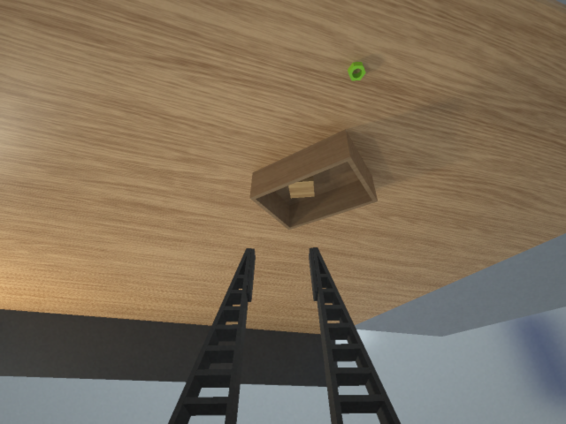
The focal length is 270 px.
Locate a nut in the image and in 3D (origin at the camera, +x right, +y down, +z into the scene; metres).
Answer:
(354, 67), at (0.060, -0.122, 0.231)

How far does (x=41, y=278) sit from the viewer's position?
26.84 inches

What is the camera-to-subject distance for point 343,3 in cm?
19.9

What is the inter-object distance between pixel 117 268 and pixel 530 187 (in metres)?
0.766

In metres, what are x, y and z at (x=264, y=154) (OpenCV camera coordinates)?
(-0.021, -0.069, 0.323)

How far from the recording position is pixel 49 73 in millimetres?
247

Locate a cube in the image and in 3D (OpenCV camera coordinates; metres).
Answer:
[302,188], at (0.024, -0.028, 0.324)

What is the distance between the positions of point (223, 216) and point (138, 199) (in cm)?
12.5

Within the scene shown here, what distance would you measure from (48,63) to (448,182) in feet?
1.474

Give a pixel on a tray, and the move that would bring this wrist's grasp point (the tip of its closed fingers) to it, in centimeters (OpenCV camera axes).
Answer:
(328,184), offset (6.1, -5.8, 21.9)

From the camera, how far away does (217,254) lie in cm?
55.1

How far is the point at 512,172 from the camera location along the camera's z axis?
0.342 meters

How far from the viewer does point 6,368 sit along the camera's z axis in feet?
2.808

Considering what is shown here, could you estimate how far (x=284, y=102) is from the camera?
266 millimetres

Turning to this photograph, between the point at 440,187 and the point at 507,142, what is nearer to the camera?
the point at 507,142

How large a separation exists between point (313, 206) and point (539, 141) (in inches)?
10.27

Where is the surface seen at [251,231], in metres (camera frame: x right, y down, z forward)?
(-0.054, 0.034, 0.473)

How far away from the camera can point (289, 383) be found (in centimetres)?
105.0

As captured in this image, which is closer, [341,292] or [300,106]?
[300,106]

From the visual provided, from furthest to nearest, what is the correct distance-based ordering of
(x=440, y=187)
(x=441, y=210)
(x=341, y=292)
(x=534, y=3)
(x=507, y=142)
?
1. (x=341, y=292)
2. (x=441, y=210)
3. (x=440, y=187)
4. (x=507, y=142)
5. (x=534, y=3)
